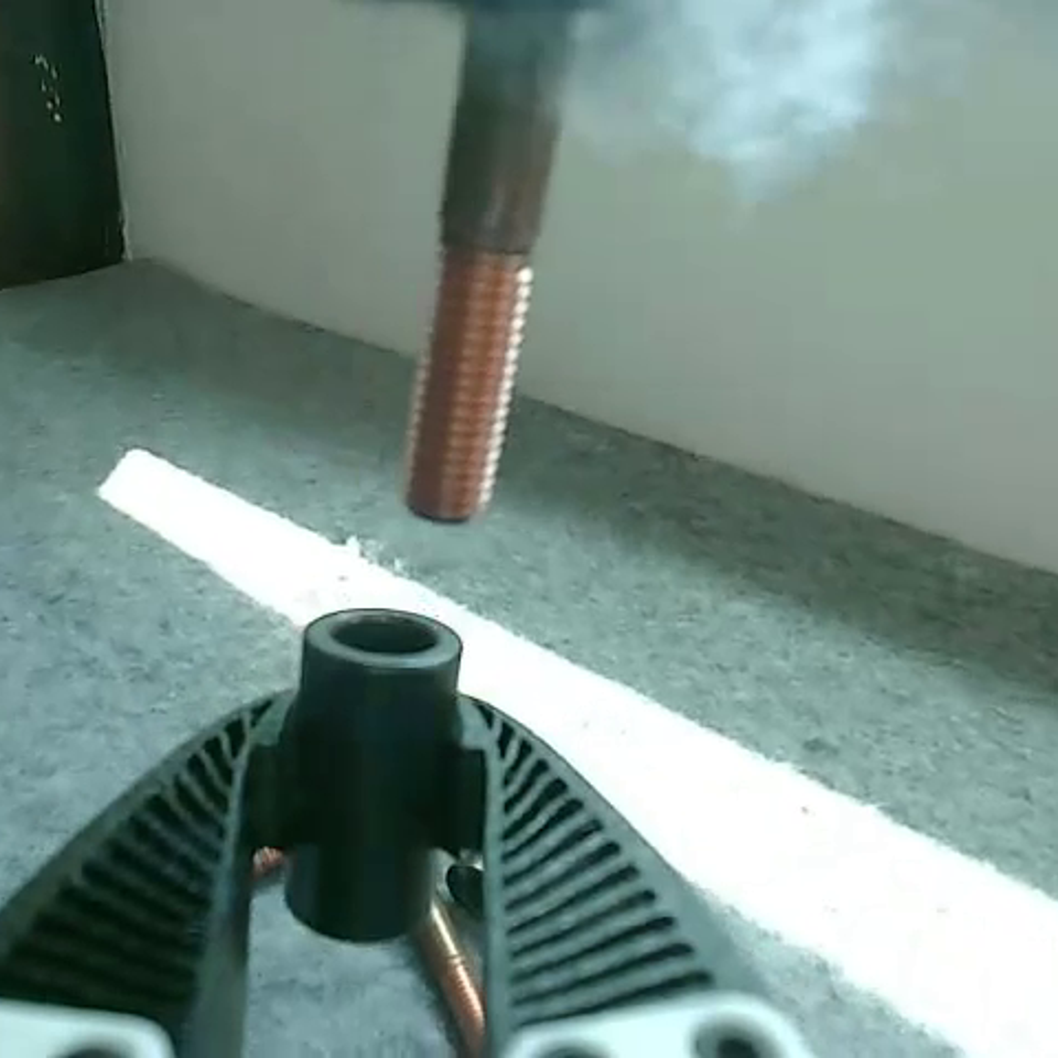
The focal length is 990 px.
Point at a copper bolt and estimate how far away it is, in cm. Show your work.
Position in the image: (483, 287)
Opposite edges: (440, 518), (488, 251)
Apparent size = sqrt((488 - 440)^2 + (518 - 251)^2) = 271 px
True size ≈ 2.7 cm
Depth = focal length * true size / apparent size = 990 * 2.7 / 271 = 9.9 cm
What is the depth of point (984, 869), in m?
0.284
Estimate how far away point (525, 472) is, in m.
0.484
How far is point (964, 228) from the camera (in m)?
0.402
